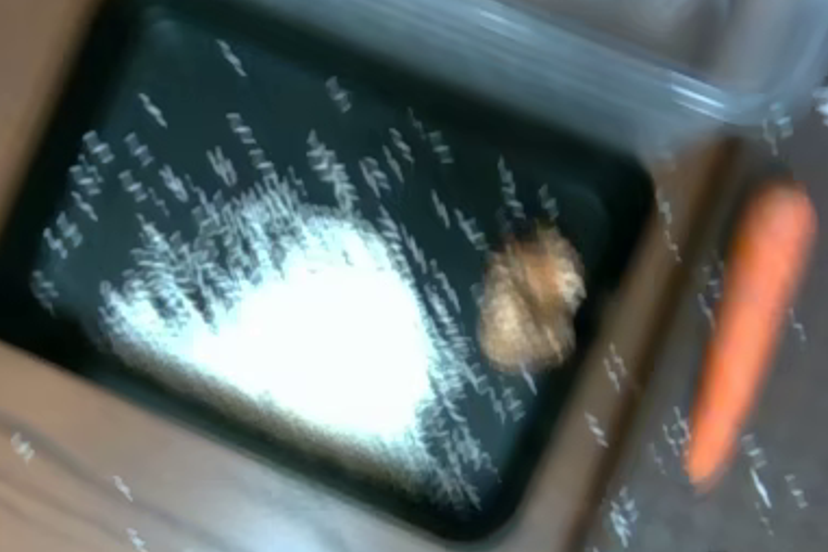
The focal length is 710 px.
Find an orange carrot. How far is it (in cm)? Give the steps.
Pixel: (772, 244)
Endpoints: (693, 483), (793, 185)
Apparent size = sqrt((793 - 693)^2 + (483 - 185)^2) = 314 px
True size ≈ 14.1 cm
Distance from the camera = focal length * true size / apparent size = 710 * 14.1 / 314 = 31.9 cm
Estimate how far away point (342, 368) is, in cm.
34.4
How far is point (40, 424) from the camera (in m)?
0.359
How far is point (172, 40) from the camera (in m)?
0.356
